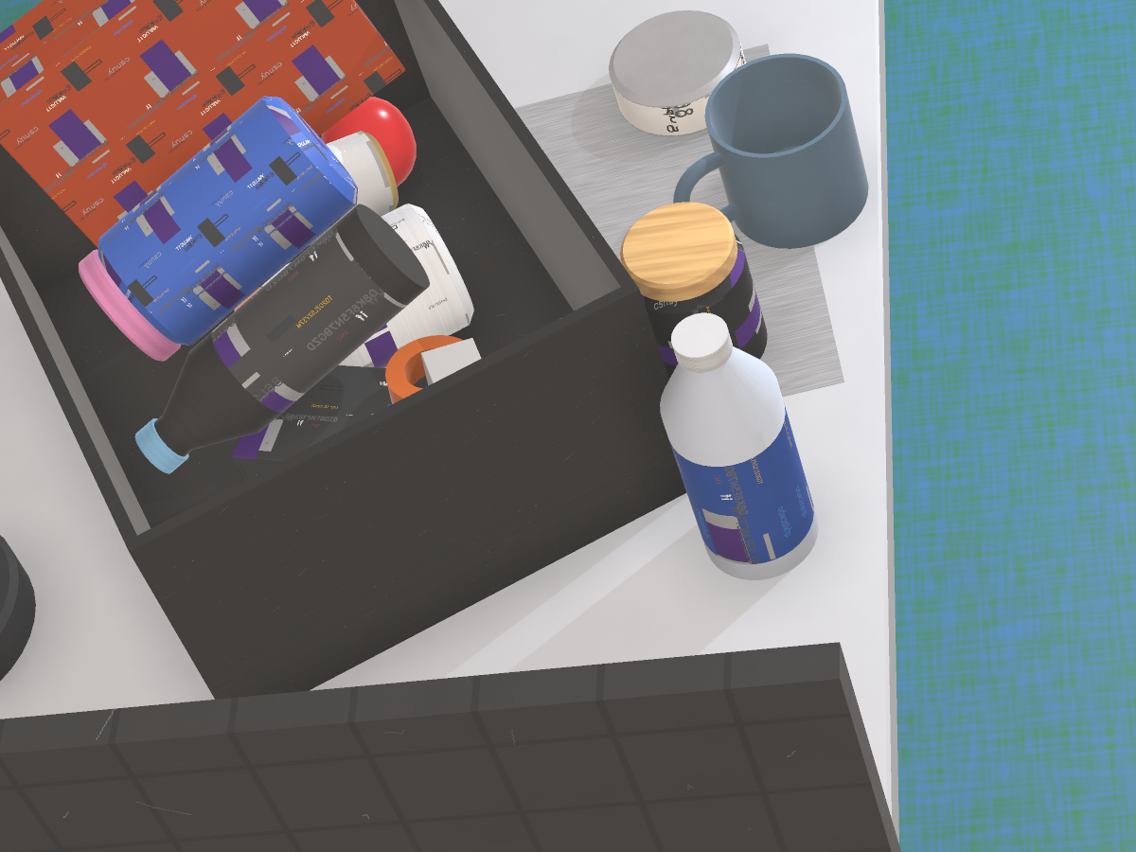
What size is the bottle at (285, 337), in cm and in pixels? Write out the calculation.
Real size ≈ 18.9 cm
Edges: (147, 457), (401, 238)
Size in pixels = √((401 - 147)² + (457 - 238)²) = 335 px
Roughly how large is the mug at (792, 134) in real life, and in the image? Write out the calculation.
Real size ≈ 11.5 cm
Edges: (754, 240), (820, 60)
Size in pixels = √((820 - 754)² + (240 - 60)²) = 192 px
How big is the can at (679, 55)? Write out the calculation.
Real size ≈ 8.7 cm
Edges: (637, 128), (705, 12)
Size in pixels = √((705 - 637)² + (128 - 12)²) = 134 px
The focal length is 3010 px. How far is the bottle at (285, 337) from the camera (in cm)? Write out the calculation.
Depth = focal length × real size / size in pixels = 3010 × 18.9 / 335 = 169.8 cm
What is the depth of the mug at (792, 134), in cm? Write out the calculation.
Depth = focal length × real size / size in pixels = 3010 × 11.5 / 192 = 180.3 cm
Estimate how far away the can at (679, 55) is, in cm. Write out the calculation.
Depth = focal length × real size / size in pixels = 3010 × 8.7 / 134 = 195.4 cm
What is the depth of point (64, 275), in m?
1.939
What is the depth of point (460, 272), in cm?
186.2
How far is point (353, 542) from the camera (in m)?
1.624
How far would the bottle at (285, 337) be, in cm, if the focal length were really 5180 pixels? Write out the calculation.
Depth = focal length × real size / size in pixels = 5180 × 18.9 / 335 = 292.2 cm
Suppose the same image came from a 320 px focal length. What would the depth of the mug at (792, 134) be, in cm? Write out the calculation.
Depth = focal length × real size / size in pixels = 320 × 11.5 / 192 = 19.2 cm
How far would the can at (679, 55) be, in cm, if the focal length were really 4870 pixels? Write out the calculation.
Depth = focal length × real size / size in pixels = 4870 × 8.7 / 134 = 316.2 cm
